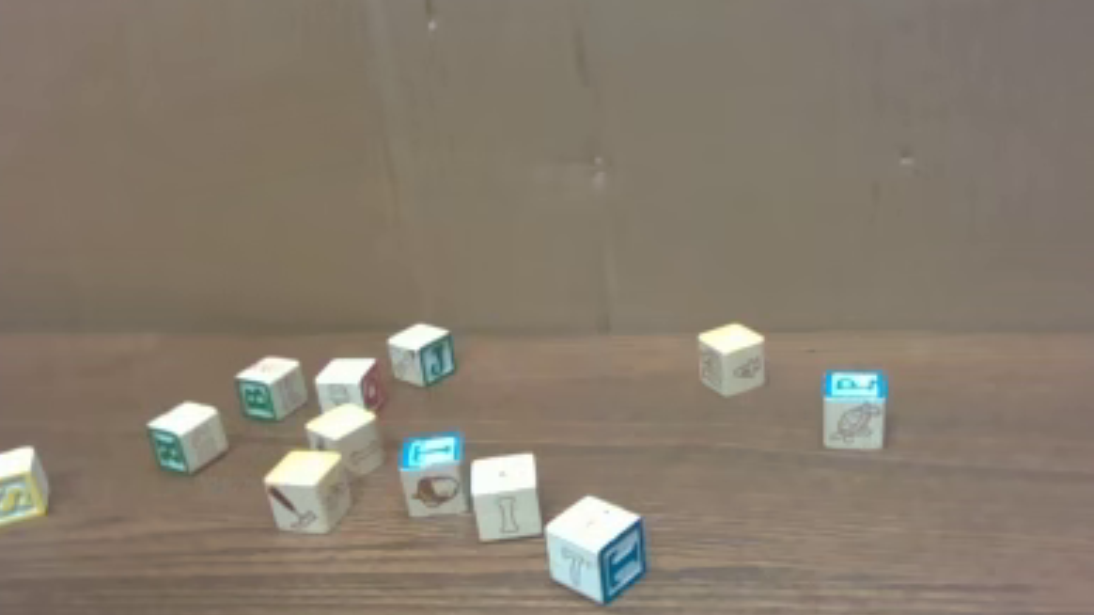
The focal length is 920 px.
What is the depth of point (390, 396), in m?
0.60
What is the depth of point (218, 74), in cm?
66.5
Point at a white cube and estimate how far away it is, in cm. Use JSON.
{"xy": [503, 478], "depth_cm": 43.7}
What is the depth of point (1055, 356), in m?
0.54
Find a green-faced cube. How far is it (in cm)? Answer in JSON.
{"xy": [190, 441], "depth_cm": 53.6}
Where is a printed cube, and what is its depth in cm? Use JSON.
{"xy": [596, 528], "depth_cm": 39.0}
